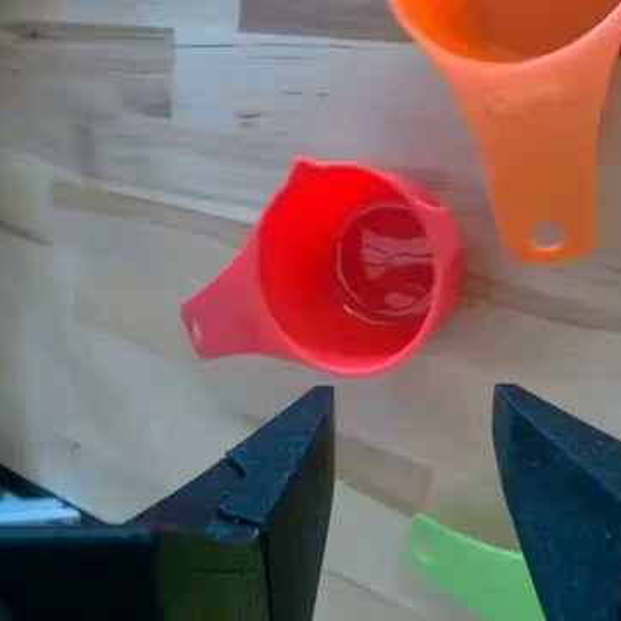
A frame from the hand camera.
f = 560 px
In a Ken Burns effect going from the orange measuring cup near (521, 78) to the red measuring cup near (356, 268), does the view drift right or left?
Left

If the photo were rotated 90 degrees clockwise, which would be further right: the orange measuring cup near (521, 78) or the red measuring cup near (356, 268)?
The orange measuring cup

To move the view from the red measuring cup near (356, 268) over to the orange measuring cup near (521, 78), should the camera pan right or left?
Right

